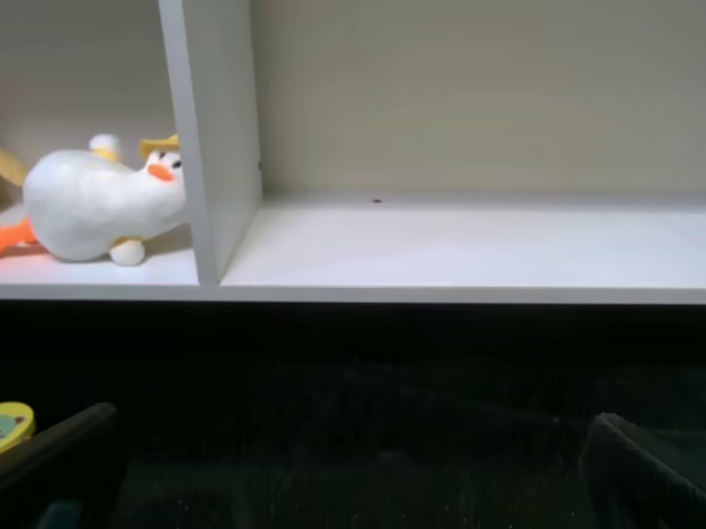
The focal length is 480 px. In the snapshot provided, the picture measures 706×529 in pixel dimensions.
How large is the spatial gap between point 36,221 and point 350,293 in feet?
0.718

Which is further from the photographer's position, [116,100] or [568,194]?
[568,194]

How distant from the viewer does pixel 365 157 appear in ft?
1.525

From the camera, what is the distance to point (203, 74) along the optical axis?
0.291 m

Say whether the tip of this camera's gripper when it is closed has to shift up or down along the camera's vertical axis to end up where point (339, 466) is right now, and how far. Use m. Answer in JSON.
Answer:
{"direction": "down", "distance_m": 0.093}

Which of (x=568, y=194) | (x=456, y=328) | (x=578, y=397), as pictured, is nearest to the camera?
(x=578, y=397)

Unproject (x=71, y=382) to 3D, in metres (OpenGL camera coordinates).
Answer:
(-0.209, -0.088, -0.356)

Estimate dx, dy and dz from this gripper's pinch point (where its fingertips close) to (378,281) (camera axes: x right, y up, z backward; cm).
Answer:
(1.7, 2.0, -22.6)

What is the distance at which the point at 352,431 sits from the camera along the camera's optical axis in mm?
318

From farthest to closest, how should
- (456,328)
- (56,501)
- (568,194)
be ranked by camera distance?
(568,194), (456,328), (56,501)

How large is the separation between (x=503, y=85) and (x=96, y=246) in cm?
36.3

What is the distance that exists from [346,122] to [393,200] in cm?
8.4

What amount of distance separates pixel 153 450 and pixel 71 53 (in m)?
0.332

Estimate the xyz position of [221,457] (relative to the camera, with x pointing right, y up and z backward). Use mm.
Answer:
(-82, -121, -300)

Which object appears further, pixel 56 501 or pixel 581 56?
pixel 581 56

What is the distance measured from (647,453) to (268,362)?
12.71 inches

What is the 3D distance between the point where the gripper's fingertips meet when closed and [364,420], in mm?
238

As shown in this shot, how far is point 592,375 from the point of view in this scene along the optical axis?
0.360 m

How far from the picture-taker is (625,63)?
16.82 inches

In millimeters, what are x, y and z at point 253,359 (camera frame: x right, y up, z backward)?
(-78, -75, -379)

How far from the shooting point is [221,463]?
29.6cm

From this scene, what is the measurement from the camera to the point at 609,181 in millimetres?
477

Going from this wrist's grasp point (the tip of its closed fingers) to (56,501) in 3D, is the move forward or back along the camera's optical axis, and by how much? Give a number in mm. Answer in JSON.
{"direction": "back", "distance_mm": 25}

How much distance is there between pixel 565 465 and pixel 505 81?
0.321 m

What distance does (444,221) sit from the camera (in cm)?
41.7

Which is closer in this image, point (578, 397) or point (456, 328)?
point (578, 397)

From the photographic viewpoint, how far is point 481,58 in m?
0.424
